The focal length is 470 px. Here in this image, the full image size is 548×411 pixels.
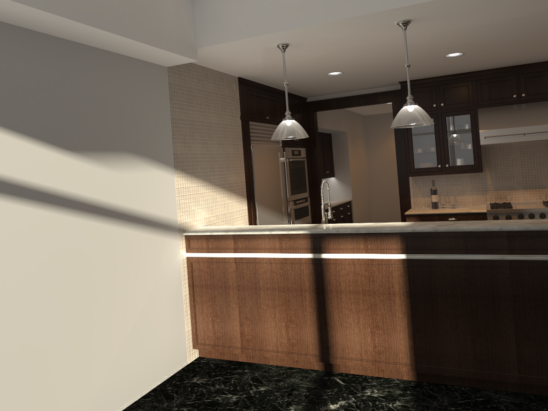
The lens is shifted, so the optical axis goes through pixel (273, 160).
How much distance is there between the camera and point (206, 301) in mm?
3954

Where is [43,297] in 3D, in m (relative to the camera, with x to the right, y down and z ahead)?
(-1.33, 0.79, 2.73)

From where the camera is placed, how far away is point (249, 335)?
3787 millimetres

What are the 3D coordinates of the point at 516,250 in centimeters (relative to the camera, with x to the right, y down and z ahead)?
(154, 57, 299)

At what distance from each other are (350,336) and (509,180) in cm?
364

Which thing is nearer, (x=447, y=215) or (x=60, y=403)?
(x=60, y=403)

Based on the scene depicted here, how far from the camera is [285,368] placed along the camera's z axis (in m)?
3.70

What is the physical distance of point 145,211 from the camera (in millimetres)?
3586

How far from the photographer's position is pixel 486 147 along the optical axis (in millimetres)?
6073

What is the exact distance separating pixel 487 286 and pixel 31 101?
3.05 metres

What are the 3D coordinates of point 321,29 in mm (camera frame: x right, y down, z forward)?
(363, -993, 3579)

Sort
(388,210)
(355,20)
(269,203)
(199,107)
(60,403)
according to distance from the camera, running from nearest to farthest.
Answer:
(60,403), (355,20), (199,107), (269,203), (388,210)

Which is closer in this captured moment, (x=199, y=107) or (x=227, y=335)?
(x=227, y=335)

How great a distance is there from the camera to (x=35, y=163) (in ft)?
9.00

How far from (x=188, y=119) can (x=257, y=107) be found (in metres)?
1.47

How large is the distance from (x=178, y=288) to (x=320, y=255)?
125 cm

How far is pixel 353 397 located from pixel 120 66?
2827 mm

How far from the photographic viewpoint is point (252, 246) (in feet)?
12.4

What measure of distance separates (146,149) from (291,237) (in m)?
1.31

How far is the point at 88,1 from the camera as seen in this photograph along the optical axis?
2.80m

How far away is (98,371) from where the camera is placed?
120 inches

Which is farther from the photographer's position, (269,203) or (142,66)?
(269,203)

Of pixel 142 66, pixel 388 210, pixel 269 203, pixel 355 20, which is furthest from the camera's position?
pixel 388 210
